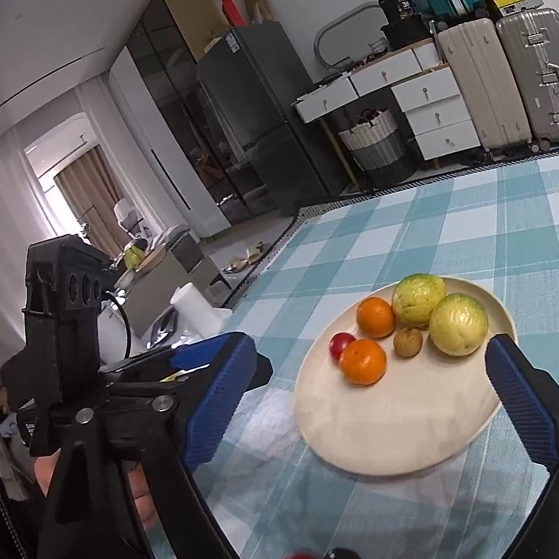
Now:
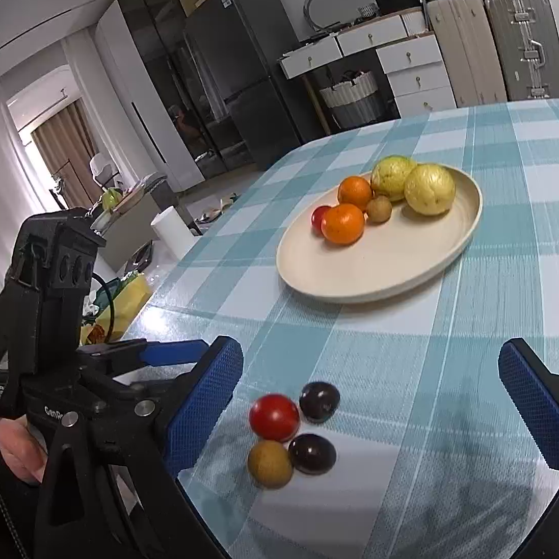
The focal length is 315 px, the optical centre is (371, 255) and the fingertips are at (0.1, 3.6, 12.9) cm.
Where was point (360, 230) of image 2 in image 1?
[382, 369]
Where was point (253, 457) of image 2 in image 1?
out of view
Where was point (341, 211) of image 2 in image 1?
[360, 352]
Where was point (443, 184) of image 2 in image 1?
[472, 327]
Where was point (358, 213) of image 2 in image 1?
[379, 353]
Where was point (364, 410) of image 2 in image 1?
out of view
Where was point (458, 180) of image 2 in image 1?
[491, 306]
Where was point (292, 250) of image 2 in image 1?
[311, 383]
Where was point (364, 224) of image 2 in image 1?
[386, 363]
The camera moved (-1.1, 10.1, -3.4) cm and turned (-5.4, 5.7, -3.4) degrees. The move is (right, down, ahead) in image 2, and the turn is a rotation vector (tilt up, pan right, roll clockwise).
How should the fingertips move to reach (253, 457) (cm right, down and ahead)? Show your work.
Match in image 1: out of view, so can't triangulate
Depth ≈ 14.5 cm
Right of the camera ≈ -6.8 cm
Down from the camera ≈ 11.7 cm
From the fingertips = (right, down, depth) - fingertips = (-6.8, 11.7, 14.5) - (0.1, 3.6, 12.9) = (-6.9, 8.1, 1.6) cm
Is that point where the fingertips would close? no
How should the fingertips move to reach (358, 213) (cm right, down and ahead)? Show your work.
Match in image 1: (379, 353)
Lens distortion: small
Without the rotation = (379, 353) rotated by (5.4, -5.7, 3.4) degrees = (343, 321)
Disparity in y = 321 - 213 = 108 px
Pixels from centre = 321 - 255 = 66 px
Depth = (focal length * move down - pixels from centre * move ahead) / disparity = (315 * 10.1 - 66 * (-3.4)) / 108 = (3181.5 - (-224.4)) / 108 = 3405.9 / 108 = 31.5 cm
Right of the camera = (x - centre x) * depth / focal length = (358 - 371) * 31.5 / 315 = -1.3 cm
Down from the camera = (y - centre y) * depth / focal length = (213 - 255) * 31.5 / 315 = -4.2 cm
From the fingertips = (right, down, depth) - fingertips = (-1.3, -4.2, 31.5) - (0.1, 3.6, 12.9) = (-1.4, -7.8, 18.6) cm
Is that point where the fingertips would close? no
